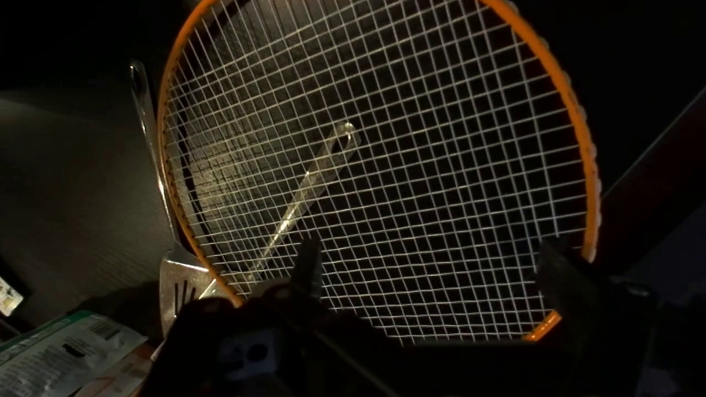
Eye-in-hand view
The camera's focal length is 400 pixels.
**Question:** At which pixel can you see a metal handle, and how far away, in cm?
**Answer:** <314, 176>, 27.8 cm

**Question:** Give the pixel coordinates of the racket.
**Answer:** <579, 124>

